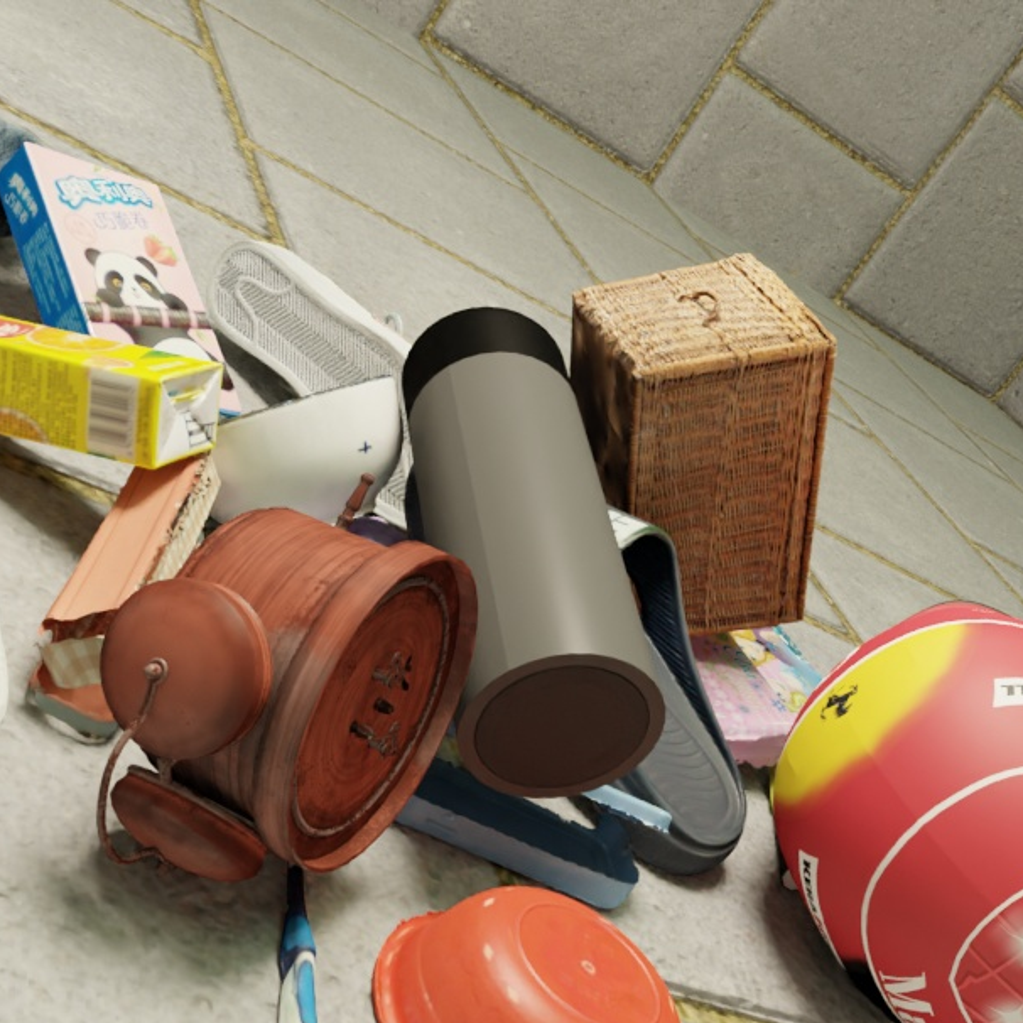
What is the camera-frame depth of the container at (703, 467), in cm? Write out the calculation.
Edge pixels: (708, 262), (708, 633)
Physical size across the view ≈ 20.8 cm
Apparent size = 633 - 262 = 371 px
Focal length ≈ 1550 px
Distance from the camera = focal length × physical size / apparent size = 1550 × 20.8 / 371 = 86.9 cm
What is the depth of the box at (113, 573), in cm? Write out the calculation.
Edge pixels: (212, 452), (83, 742)
Physical size across the view ≈ 13.0 cm
Apparent size = √((212 - 83)² + (742 - 452)²) = 317 px
Distance from the camera = focal length × physical size / apparent size = 1550 × 13.0 / 317 = 63.6 cm
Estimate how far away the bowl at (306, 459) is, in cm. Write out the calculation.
Edge pixels: (218, 484), (403, 438)
Physical size across the view ≈ 9.3 cm
Apparent size = √((403 - 218)² + (484 - 438)²) = 191 px
Distance from the camera = focal length × physical size / apparent size = 1550 × 9.3 / 191 = 75.5 cm
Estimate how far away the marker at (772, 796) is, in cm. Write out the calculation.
Edge pixels: (771, 773), (789, 890)
Physical size across the view ≈ 6.6 cm
Apparent size = √((789 - 771)² + (890 - 773)²) = 118 px
Distance from the camera = focal length × physical size / apparent size = 1550 × 6.6 / 118 = 86.7 cm
